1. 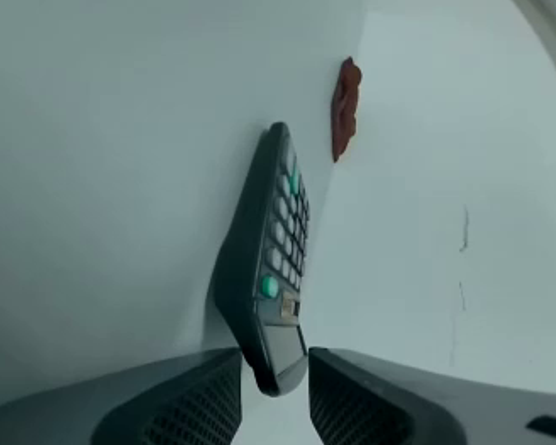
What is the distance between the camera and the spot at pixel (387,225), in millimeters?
Approximately 352 mm
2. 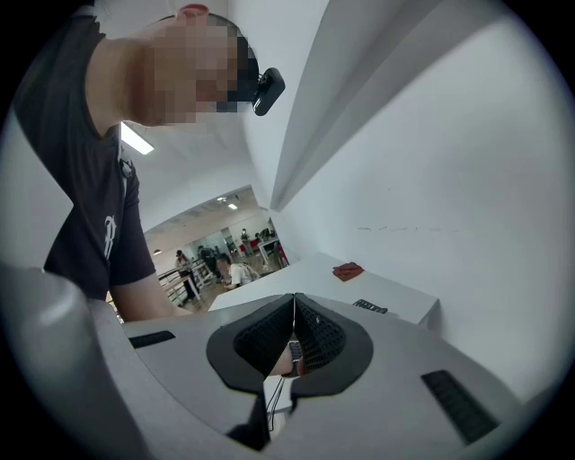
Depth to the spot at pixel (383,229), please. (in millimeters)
Approximately 398 mm
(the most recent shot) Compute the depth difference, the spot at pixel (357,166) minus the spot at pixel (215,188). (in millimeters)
Approximately -1767 mm
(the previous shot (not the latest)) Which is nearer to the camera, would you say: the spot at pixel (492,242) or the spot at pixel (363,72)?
The spot at pixel (492,242)
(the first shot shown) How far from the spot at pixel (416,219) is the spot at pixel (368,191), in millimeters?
Approximately 82 mm
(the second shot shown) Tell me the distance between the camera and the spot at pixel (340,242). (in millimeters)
Approximately 725 mm
